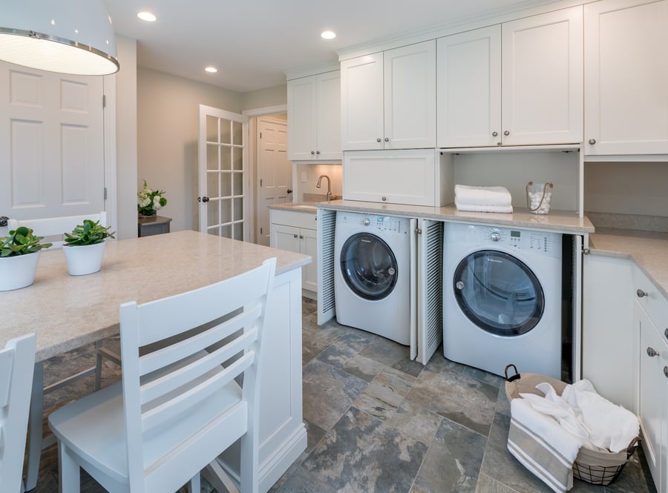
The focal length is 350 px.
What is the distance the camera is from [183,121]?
13.7 feet

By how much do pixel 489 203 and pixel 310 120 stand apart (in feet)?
6.88

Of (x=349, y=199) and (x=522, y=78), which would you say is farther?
(x=349, y=199)

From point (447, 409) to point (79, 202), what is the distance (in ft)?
10.2

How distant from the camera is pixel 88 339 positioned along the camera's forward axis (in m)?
0.81

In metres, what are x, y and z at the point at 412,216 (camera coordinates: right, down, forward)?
(0.52, -0.20, 2.33)

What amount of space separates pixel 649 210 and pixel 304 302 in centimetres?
278

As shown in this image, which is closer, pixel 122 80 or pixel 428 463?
pixel 428 463

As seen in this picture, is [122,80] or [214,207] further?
[214,207]

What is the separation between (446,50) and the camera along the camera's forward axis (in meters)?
2.54

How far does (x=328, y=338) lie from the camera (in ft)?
8.87

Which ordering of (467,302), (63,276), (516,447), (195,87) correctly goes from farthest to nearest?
(195,87), (467,302), (516,447), (63,276)

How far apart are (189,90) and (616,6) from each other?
13.3 ft

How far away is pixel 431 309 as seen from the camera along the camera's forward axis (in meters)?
2.40

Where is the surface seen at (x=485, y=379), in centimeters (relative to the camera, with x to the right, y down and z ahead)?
(93, 82, 215)

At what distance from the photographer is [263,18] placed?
8.46ft

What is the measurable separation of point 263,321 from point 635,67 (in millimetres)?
2402

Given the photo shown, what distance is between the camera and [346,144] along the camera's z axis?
3.11 meters

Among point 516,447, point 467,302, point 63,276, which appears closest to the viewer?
point 63,276

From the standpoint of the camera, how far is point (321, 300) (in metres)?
2.91

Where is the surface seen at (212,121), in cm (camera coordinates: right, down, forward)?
(-144, -148, 416)

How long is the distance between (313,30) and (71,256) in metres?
2.45

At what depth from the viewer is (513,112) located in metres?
2.32
